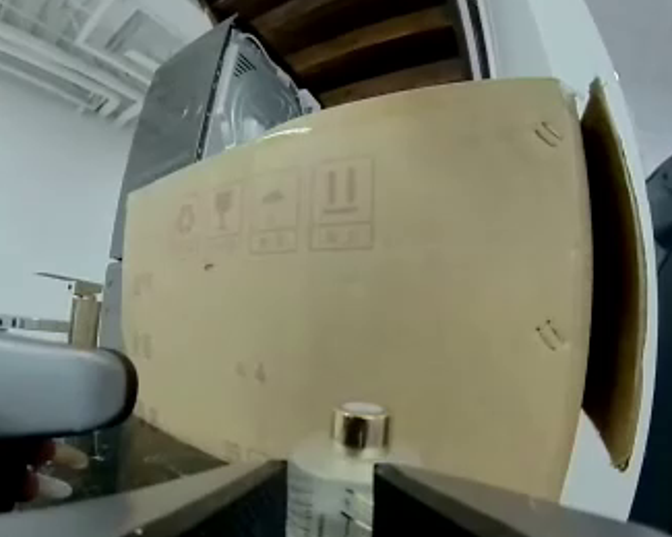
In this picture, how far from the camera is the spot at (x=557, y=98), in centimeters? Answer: 17.1 centimeters, roughly.
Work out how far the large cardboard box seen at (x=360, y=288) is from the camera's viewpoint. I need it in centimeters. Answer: Roughly 21.3 centimeters from the viewpoint.
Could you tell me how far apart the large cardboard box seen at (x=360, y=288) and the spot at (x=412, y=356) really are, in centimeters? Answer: Roughly 5.7 centimeters.
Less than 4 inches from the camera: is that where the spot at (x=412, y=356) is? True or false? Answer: False.
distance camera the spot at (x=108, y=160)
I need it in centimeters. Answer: Depth: 220.9 centimeters.
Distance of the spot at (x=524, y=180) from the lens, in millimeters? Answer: Roughly 177 millimeters from the viewpoint.
